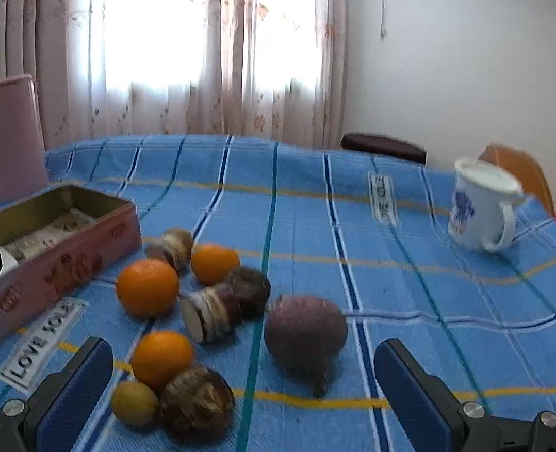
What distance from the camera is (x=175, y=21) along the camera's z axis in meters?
1.144

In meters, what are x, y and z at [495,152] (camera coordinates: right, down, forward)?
(0.996, -0.348, 1.167)

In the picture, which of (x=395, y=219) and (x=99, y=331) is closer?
(x=99, y=331)

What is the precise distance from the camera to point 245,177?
0.456 m

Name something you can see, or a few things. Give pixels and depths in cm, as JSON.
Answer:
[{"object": "purple round fruit", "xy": [306, 332], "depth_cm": 16.7}, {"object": "pink open tin box", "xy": [53, 265], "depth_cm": 20.4}, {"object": "white mug", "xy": [481, 203], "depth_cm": 32.9}, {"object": "small yellow-green fruit", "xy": [134, 403], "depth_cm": 12.9}]

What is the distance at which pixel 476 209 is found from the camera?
337mm

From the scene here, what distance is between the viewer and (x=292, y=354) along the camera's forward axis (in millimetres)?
168

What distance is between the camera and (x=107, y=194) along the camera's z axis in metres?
0.306

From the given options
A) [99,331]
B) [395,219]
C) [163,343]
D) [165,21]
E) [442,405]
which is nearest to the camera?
[442,405]

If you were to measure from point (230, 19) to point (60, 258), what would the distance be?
1540 mm

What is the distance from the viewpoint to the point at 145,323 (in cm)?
20.5

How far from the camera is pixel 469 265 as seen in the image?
0.320 meters

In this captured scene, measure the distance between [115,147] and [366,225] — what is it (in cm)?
42.9

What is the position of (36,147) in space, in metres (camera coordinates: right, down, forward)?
(-0.415, -0.149, 0.423)

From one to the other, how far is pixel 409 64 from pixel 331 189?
7.460 feet

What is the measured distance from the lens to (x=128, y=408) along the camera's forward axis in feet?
0.418

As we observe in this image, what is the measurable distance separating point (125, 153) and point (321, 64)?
1.993 metres

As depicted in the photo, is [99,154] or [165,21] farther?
[165,21]
